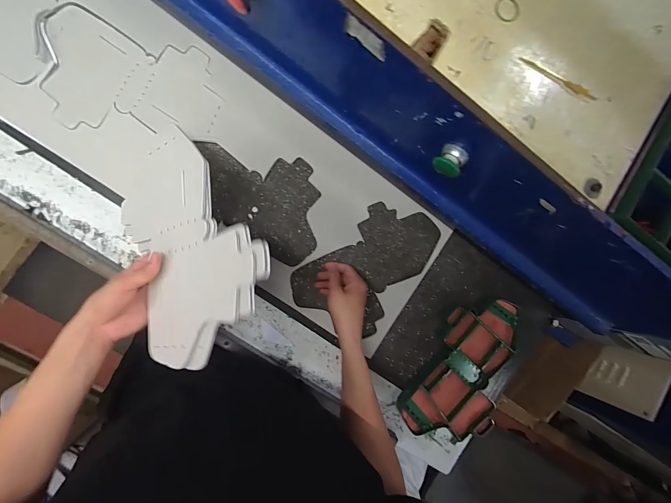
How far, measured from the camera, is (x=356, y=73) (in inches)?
15.93

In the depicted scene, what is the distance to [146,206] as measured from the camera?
0.466m

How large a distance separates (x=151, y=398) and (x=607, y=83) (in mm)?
703

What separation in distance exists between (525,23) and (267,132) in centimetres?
41.7

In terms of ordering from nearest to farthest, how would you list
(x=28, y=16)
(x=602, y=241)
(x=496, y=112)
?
(x=496, y=112)
(x=602, y=241)
(x=28, y=16)

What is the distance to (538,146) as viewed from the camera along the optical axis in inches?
14.21

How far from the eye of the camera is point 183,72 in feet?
1.849

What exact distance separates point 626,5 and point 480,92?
0.787ft

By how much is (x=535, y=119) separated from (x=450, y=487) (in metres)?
2.048

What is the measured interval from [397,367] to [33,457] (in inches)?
21.27

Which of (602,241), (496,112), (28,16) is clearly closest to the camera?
(496,112)

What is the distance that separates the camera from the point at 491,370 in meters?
0.657

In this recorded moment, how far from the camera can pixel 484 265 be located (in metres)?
0.666

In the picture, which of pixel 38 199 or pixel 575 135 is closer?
pixel 575 135

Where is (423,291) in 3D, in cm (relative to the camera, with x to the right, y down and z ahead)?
(18.0, 8.3, 64.8)

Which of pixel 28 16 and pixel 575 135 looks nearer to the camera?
pixel 575 135

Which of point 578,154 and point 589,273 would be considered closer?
point 578,154

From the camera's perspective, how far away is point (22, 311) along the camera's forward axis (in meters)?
1.260

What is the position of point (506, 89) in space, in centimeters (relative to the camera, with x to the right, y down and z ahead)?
(19.2, -18.2, 35.7)

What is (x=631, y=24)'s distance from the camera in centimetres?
39.4

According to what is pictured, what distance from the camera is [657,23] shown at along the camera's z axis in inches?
15.63

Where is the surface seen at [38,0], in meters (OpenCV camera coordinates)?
(-0.486, -0.412, 0.520)

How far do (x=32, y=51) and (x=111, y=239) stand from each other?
0.324 m
